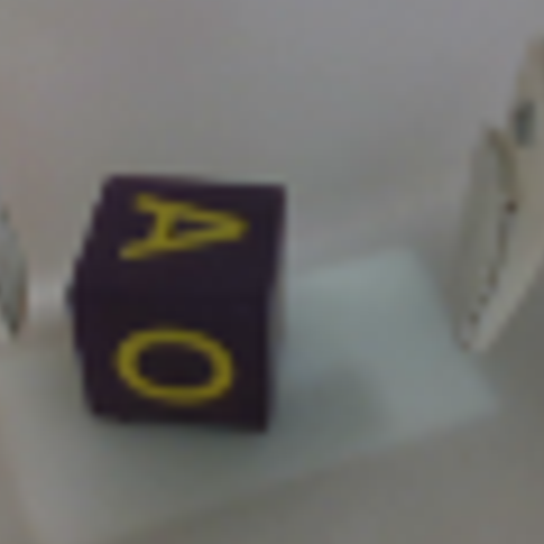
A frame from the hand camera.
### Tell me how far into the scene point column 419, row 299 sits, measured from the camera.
It's 21.4 centimeters away.

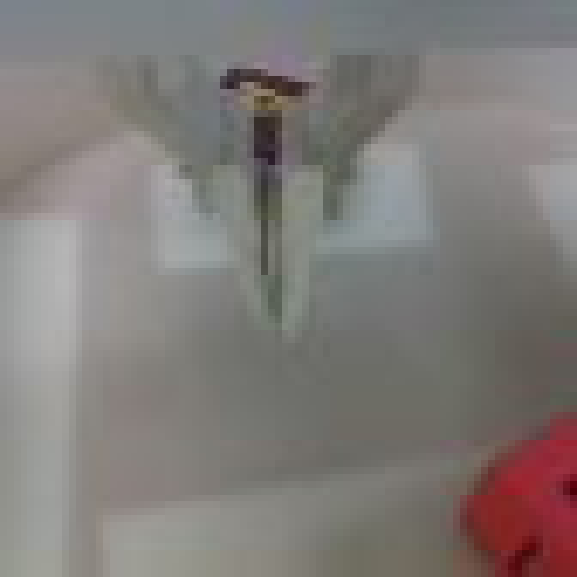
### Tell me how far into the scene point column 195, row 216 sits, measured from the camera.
It's 24.8 centimeters away.

